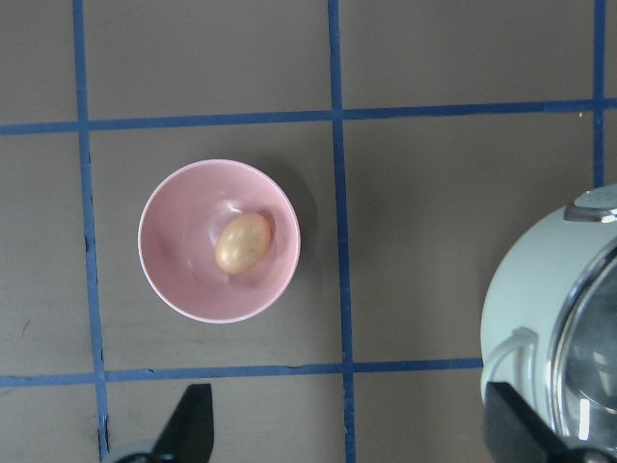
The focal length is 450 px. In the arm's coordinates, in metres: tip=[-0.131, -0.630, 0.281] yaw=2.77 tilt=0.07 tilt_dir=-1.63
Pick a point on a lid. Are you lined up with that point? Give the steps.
Lid: pixel (583, 381)
Where the gripper would land: (330, 282)
Offset right in the image: about 0.208 m
Offset up in the image: about -0.076 m
Image right, in the arm's axes = (cos(yaw), sin(yaw)) = (cos(2.77), sin(2.77)) = (-0.932, 0.363)
Image up, in the arm's axes = (-sin(yaw), cos(yaw)) = (-0.363, -0.932)
Move = offset right * image right + offset up * image up = 0.208 * (-0.932, 0.363) + (-0.076) * (-0.363, -0.932) = (-0.166, 0.146) m
Goal = tip + move = (-0.131, -0.630) + (-0.166, 0.146) = (-0.297, -0.484) m
Distance to move = sqrt((-0.166)^2 + 0.146^2) = 0.221 m
Lined up (within 0.02 m)? 0.221 >= 0.02, so no
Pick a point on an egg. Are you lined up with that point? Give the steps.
Egg: pixel (243, 243)
Where the gripper would land: (330, 282)
Offset right in the image: about -0.077 m
Offset up in the image: about 0.040 m
Image right, in the arm's axes = (cos(yaw), sin(yaw)) = (cos(2.77), sin(2.77)) = (-0.932, 0.363)
Image up, in the arm's axes = (-sin(yaw), cos(yaw)) = (-0.363, -0.932)
Move = offset right * image right + offset up * image up = -0.077 * (-0.932, 0.363) + 0.040 * (-0.363, -0.932) = (0.057, -0.065) m
Goal = tip + move = (-0.131, -0.630) + (0.057, -0.065) = (-0.074, -0.695) m
Distance to move = sqrt(0.057^2 + (-0.065)^2) = 0.086 m
Lined up (within 0.02 m)? 0.086 >= 0.02, so no
